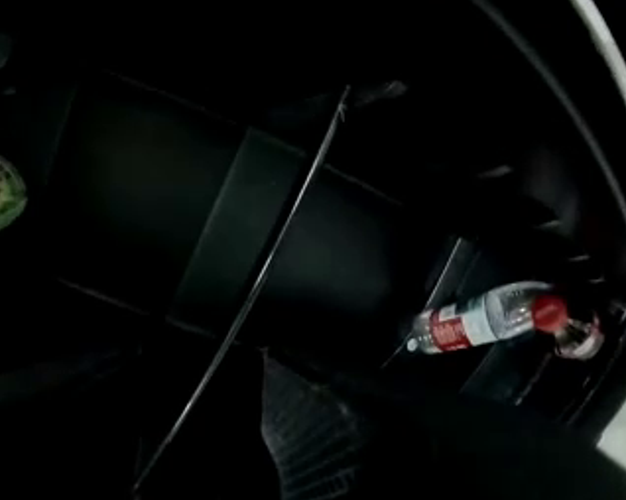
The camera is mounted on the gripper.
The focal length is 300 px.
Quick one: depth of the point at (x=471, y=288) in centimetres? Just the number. 49
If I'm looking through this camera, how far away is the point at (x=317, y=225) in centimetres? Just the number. 42
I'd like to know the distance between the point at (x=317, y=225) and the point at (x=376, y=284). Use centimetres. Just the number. 15
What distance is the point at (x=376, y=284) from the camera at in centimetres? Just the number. 49
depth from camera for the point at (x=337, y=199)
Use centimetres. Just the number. 42
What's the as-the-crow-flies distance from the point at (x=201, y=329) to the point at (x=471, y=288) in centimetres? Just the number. 42
